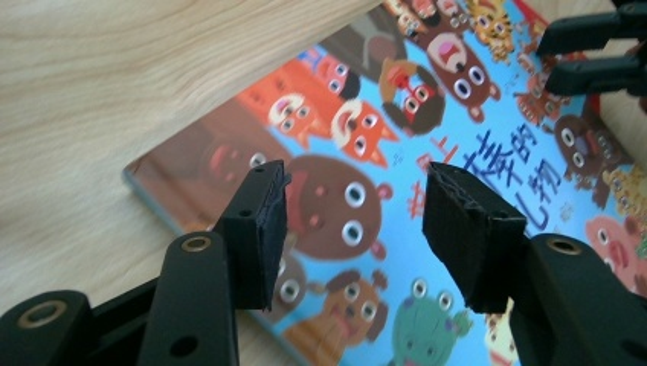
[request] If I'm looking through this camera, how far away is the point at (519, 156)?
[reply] about 19.1 cm
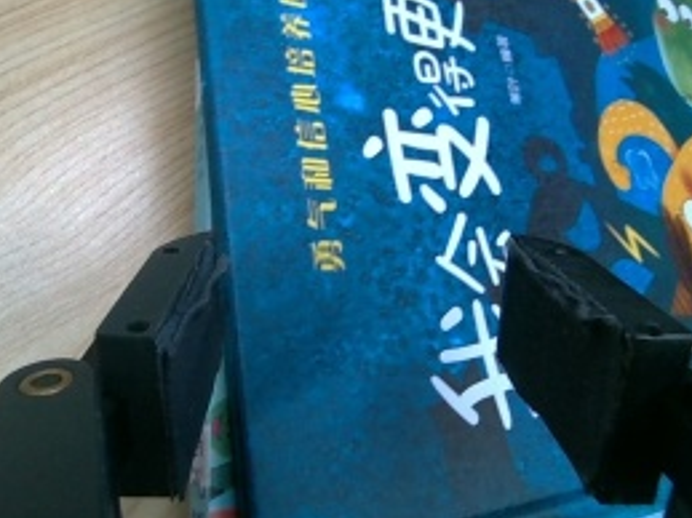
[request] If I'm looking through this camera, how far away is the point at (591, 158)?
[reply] about 18.3 cm
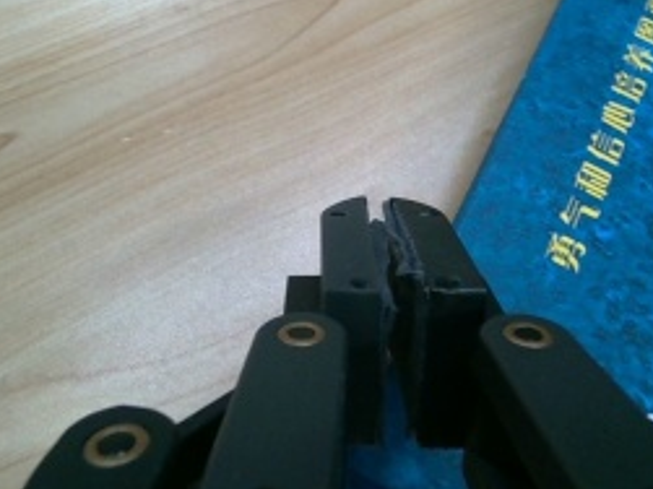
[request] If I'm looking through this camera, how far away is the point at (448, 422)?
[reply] about 8.0 cm
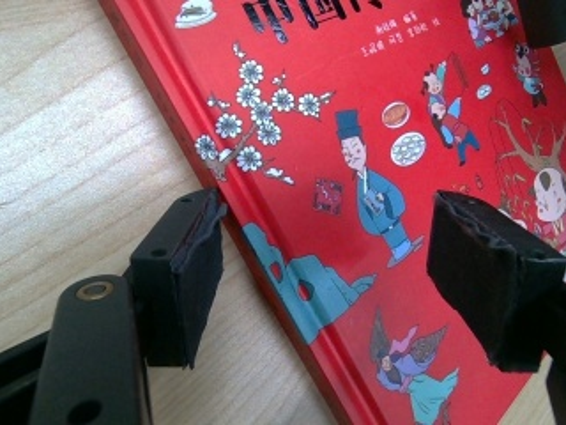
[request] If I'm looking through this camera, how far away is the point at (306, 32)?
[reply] about 10.6 cm
